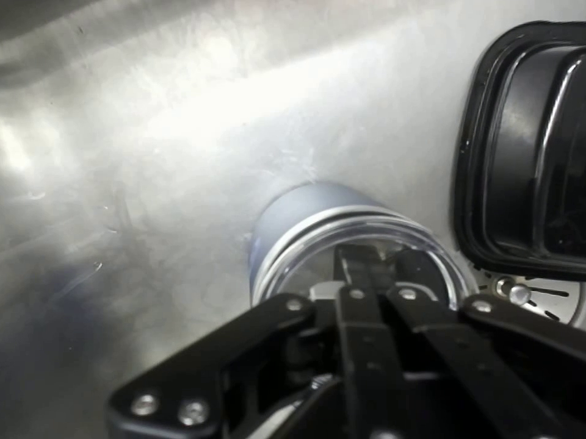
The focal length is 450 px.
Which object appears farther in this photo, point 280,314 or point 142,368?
point 142,368

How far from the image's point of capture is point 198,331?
0.974ft

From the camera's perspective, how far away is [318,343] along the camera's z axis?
0.123 m

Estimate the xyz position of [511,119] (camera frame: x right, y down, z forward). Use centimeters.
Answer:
(12.3, -5.6, 25.8)

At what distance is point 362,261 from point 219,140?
15.1 cm

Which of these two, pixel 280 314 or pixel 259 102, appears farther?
pixel 259 102

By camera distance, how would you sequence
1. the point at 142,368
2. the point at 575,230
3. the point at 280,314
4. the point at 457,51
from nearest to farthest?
the point at 280,314 < the point at 575,230 < the point at 457,51 < the point at 142,368

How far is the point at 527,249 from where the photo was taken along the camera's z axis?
25.4cm

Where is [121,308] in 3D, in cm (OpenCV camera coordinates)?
(-11.1, 5.8, 28.6)

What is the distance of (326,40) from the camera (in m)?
0.266

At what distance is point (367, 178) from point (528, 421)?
0.219 m

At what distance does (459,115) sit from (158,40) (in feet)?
0.612

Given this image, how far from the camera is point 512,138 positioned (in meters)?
0.256

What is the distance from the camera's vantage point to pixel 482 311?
119 mm

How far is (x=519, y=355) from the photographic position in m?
0.113

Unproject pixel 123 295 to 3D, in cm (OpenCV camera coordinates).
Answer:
(-11.0, 4.9, 28.6)

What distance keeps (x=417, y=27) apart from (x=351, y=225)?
0.504 feet

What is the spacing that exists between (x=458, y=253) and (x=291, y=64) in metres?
0.163

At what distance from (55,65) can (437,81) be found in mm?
225

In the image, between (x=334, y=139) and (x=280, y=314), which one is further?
(x=334, y=139)

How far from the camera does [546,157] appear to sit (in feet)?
0.780

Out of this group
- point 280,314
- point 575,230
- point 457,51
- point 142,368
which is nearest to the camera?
point 280,314

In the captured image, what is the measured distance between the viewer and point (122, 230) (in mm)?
278
